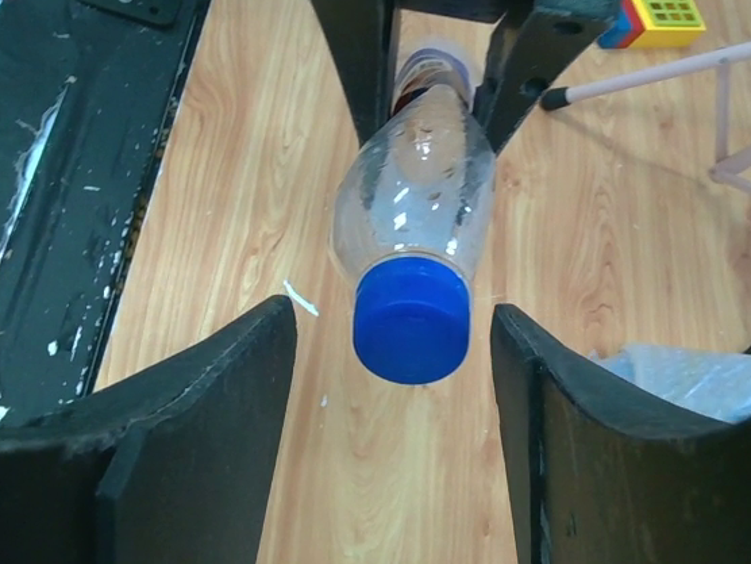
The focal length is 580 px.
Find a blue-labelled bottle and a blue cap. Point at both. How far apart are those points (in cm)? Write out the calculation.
Blue-labelled bottle: at (413, 196), depth ≈ 16.1 cm
Blue cap: at (413, 314), depth ≈ 13.6 cm
Offset in the image plane ≈ 2.9 cm
Depth offset = 16.1 - 13.6 = 2.5 cm
Total distance = √(offset in the image plane² + depth offset²) = √(2.9² + 2.5²) = 3.8 cm
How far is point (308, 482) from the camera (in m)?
0.361
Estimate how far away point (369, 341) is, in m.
0.141
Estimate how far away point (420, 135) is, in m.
0.173
